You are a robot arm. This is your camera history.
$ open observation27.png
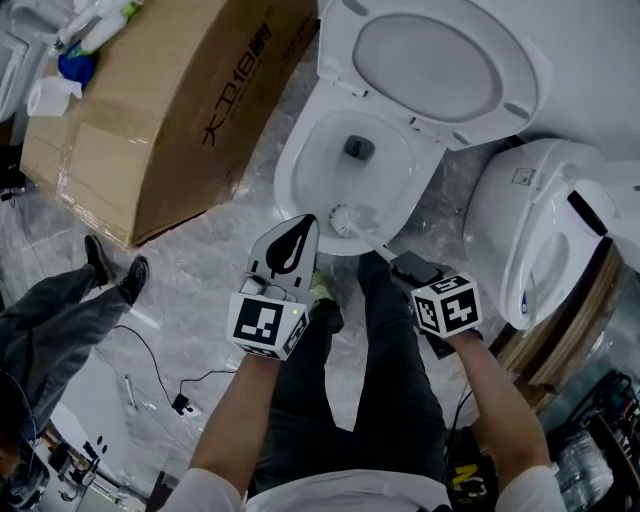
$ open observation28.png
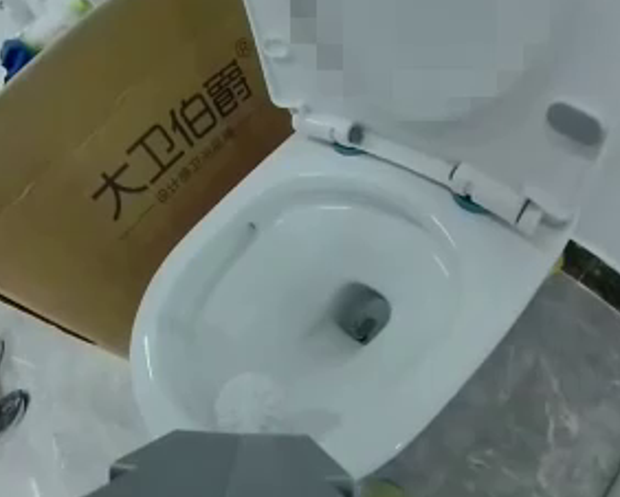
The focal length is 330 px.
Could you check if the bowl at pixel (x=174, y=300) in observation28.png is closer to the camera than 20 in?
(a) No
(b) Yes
b
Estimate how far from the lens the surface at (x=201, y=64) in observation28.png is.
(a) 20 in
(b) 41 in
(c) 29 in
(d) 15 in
a
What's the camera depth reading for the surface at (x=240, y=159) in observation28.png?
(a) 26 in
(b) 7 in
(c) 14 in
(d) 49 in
a
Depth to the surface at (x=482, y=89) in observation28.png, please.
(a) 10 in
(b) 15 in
a
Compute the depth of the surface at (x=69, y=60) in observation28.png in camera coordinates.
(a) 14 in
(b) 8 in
a
